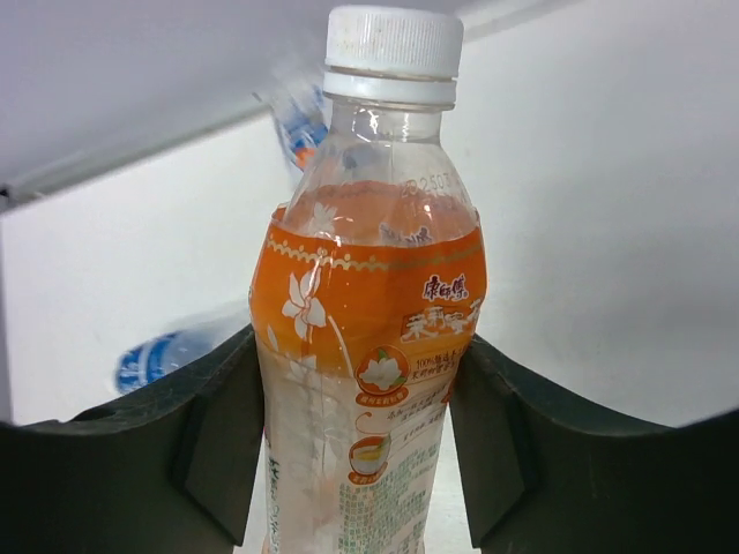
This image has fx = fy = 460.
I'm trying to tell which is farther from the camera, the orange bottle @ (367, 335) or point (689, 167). Point (689, 167)
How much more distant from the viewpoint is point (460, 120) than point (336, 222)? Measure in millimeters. 263 millimeters
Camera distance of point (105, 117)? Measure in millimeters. 480 millimeters
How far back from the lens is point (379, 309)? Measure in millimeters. 95 millimeters
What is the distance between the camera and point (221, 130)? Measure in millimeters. 465 millimeters
